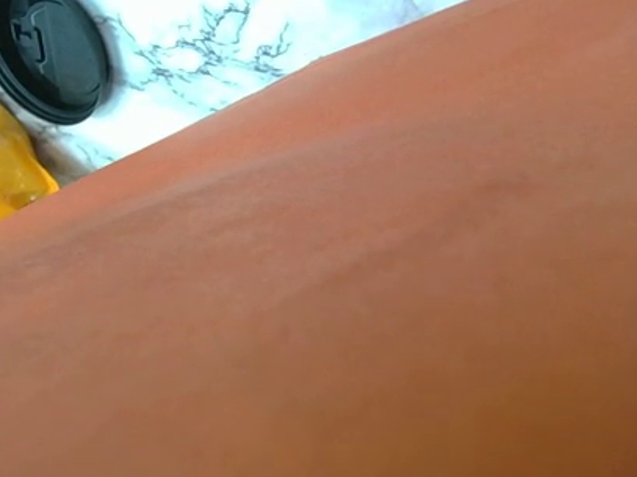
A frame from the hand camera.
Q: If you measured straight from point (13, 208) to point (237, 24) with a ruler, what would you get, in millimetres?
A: 231 mm
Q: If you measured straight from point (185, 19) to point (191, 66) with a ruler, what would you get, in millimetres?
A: 26 mm
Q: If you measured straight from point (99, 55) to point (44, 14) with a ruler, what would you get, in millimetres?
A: 43 mm
